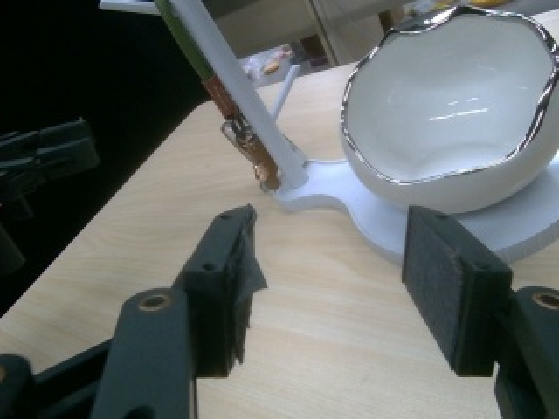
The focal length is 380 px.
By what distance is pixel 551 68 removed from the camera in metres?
0.197

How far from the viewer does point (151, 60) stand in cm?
129.7

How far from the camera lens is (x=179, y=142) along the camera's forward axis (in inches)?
25.59

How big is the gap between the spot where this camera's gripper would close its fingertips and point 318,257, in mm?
198

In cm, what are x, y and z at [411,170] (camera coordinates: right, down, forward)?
(9.9, -2.9, 28.0)

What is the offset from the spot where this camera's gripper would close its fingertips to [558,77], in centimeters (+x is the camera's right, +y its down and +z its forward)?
(12.8, -7.3, 7.3)

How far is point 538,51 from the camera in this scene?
206 mm

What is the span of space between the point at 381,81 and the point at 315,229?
0.438ft

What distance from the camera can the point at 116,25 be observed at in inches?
47.18

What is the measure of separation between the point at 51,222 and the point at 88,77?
1.443 ft

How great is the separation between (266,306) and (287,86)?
180 mm

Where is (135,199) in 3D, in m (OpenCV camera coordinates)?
(-0.210, -0.014, 0.566)

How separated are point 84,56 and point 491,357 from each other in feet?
4.309

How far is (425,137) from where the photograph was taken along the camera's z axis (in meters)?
0.277

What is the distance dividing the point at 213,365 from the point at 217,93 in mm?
259

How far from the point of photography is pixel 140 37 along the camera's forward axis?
1.264 meters

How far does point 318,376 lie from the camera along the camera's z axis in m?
0.235

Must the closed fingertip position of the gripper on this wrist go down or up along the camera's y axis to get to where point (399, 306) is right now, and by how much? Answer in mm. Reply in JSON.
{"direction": "down", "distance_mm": 56}

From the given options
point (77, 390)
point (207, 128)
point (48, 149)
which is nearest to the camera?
point (77, 390)

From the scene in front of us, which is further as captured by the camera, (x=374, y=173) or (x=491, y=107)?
(x=491, y=107)

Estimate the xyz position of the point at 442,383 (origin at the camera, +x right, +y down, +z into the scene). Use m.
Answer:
(0.087, 0.093, 0.198)

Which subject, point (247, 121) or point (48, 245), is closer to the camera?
point (247, 121)

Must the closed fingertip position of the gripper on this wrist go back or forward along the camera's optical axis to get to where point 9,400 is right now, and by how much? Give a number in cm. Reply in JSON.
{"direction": "back", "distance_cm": 6.0}

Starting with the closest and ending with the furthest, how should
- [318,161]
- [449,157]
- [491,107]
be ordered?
[491,107], [449,157], [318,161]

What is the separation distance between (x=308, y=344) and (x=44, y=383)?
209mm

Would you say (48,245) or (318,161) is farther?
(48,245)

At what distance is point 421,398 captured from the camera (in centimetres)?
19.7
